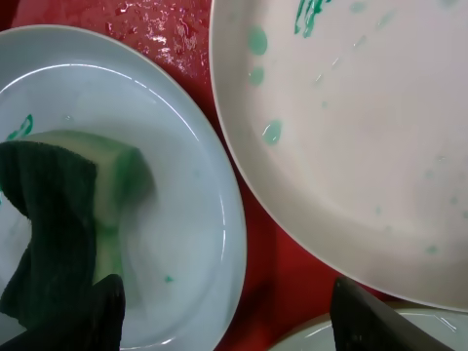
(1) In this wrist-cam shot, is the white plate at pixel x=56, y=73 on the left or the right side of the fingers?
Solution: Left
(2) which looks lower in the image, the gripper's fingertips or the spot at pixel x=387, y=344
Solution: The spot at pixel x=387, y=344
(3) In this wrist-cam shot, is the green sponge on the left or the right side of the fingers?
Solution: Left
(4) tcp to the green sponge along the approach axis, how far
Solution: ~1.8 inches
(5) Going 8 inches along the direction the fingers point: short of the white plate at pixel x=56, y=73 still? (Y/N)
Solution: N
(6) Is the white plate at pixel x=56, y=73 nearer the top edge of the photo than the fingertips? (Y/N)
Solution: Y
